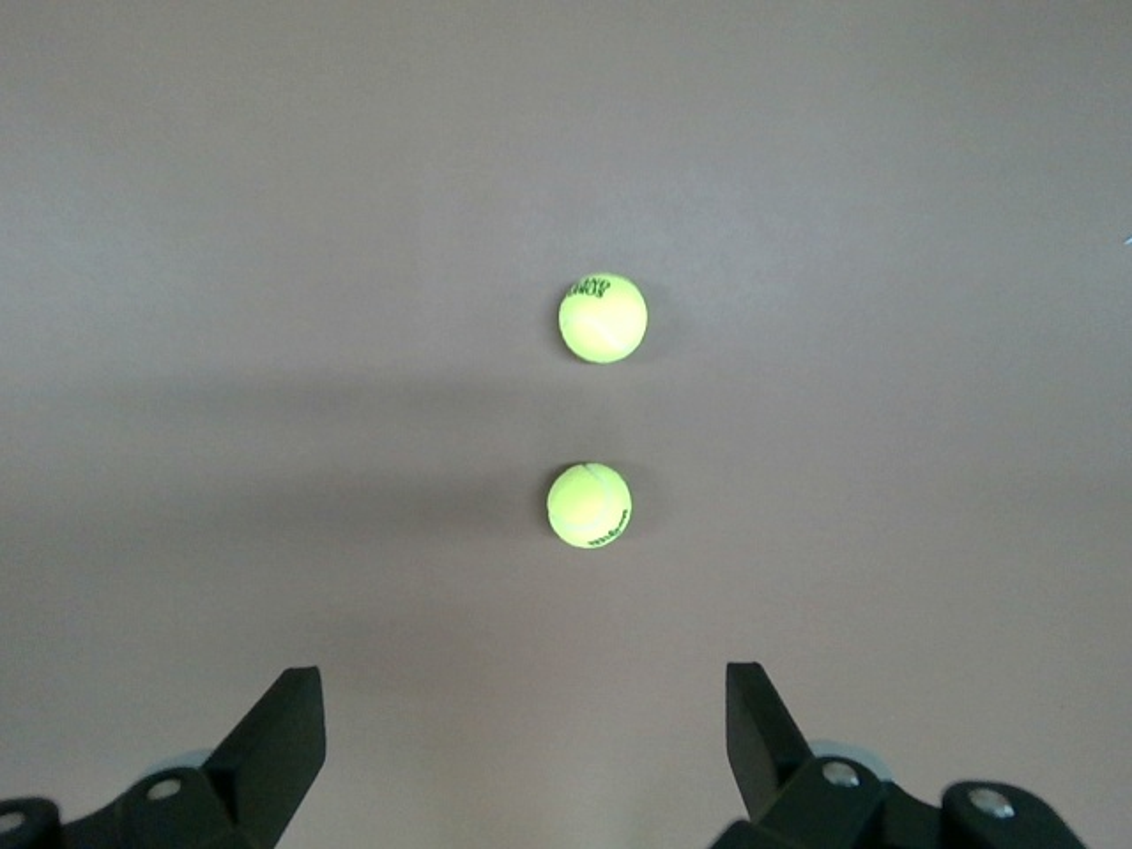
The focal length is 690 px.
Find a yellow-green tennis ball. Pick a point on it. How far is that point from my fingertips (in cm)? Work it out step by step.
Where the fingertips would meet: at (525, 676), depth ~ 16.4 cm
Yellow-green tennis ball: at (588, 503), depth ~ 53.0 cm
Forward = object depth - fingertip depth = 53.0 - 16.4 = 36.6 cm
Right of the fingertips ~ 2.5 cm
Down from the fingertips ~ -0.1 cm
Distance = sqrt(forward**2 + right**2 + down**2) = sqrt(36.6**2 + 2.5**2 + (-0.1)**2) = 36.7 cm
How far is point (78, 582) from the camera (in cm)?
58.8
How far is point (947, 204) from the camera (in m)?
0.549
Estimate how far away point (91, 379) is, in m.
0.560
